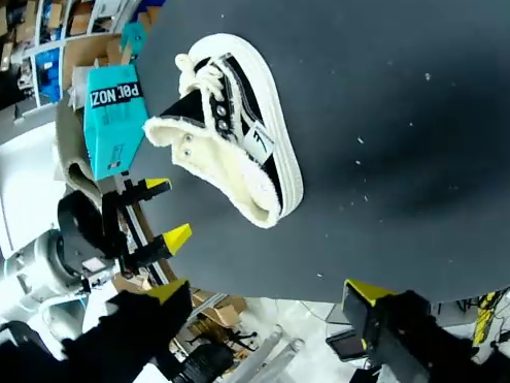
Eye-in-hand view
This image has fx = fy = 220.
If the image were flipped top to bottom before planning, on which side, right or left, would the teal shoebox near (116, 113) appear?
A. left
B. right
A. left
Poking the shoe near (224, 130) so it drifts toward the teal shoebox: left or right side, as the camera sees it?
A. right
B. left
A. right
